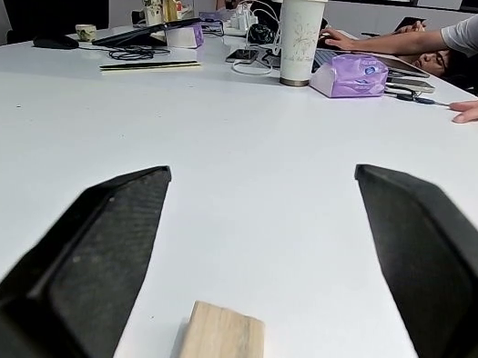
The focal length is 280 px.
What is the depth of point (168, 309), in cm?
15.2
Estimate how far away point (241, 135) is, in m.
0.343
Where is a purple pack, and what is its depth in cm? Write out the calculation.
Position in the image: (352, 75)
Opposite edges: (311, 76), (387, 74)
Apparent size = √((387 − 311)² + (76 − 74)²) = 76 px
True size ≈ 14.1 cm
Depth = focal length × true size / apparent size = 280 × 14.1 / 76 = 51.9 cm
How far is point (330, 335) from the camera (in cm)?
14.8
